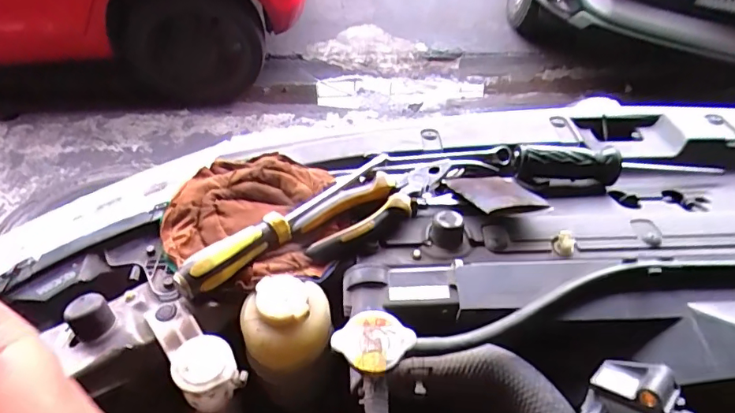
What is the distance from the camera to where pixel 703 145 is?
0.596 metres

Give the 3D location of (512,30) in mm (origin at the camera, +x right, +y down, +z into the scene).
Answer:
(785, -957, 2720)

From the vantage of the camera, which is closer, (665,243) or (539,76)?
(665,243)

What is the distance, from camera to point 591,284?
15.73 inches

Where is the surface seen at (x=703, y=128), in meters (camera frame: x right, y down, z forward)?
(0.408, -0.095, 0.610)

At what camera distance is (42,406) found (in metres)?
0.235

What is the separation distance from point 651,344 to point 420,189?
0.234 m

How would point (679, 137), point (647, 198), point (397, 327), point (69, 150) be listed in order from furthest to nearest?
1. point (69, 150)
2. point (679, 137)
3. point (647, 198)
4. point (397, 327)

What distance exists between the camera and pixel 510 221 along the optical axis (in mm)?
482

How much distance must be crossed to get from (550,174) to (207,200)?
366mm

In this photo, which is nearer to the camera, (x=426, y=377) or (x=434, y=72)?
(x=426, y=377)

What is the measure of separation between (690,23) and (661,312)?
2.021 meters

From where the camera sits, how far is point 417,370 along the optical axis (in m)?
0.364

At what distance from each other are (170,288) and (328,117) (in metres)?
2.103

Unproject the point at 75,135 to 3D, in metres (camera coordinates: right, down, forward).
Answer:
(-1.271, -0.310, 2.179)

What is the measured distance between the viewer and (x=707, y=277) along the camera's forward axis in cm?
40.3

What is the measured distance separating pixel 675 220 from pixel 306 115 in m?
2.066

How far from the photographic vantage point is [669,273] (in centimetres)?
40.4

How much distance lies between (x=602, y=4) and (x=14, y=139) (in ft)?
8.227

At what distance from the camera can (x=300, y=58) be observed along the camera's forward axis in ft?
8.479

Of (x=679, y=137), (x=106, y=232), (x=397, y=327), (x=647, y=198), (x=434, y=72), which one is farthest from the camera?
(x=434, y=72)

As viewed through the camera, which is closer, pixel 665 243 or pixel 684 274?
pixel 684 274

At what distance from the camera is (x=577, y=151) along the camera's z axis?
549 millimetres
